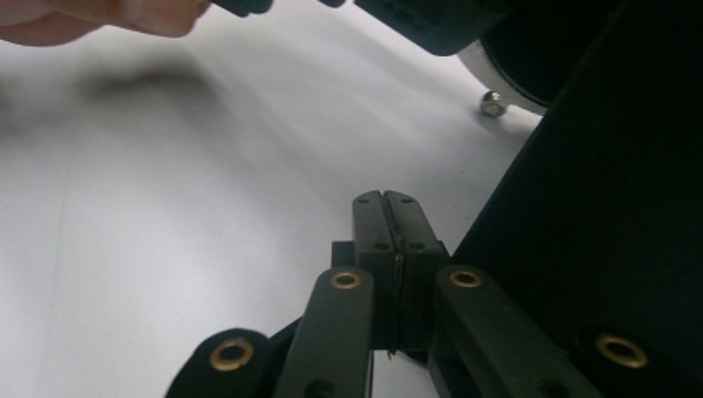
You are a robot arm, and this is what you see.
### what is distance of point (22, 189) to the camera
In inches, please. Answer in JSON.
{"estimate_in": 5.6}

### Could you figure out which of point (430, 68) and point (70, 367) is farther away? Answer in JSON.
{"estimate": "point (430, 68)"}

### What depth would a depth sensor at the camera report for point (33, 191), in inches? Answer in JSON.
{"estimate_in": 5.5}

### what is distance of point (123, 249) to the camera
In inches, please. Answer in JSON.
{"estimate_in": 5.0}

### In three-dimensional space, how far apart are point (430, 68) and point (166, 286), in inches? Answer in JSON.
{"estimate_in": 6.0}

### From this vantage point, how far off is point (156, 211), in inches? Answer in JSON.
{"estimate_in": 5.3}

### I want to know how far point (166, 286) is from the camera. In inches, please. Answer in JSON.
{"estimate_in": 4.7}

